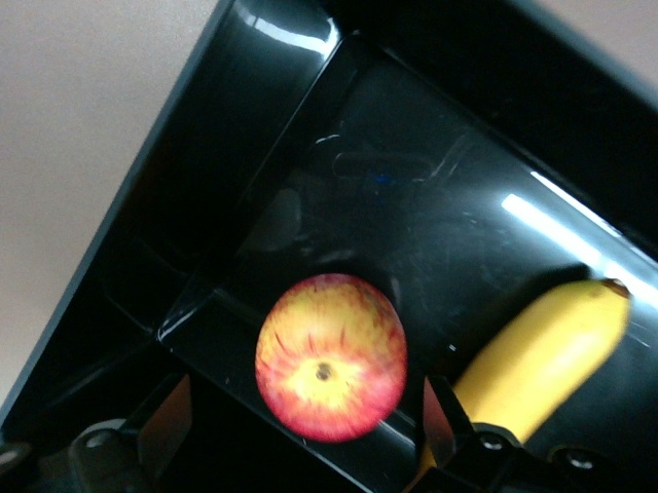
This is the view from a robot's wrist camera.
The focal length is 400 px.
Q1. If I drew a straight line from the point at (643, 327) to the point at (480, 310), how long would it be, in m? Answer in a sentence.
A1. The Euclidean distance from the point at (643, 327) to the point at (480, 310) measures 0.085 meters.

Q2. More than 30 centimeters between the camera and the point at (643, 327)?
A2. No.

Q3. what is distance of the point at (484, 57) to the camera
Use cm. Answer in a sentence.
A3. The depth of the point at (484, 57) is 14.4 centimeters.

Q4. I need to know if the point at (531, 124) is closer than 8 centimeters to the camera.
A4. No.

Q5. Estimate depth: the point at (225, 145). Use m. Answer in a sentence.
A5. From where the picture was taken, the point at (225, 145) is about 0.172 meters away.

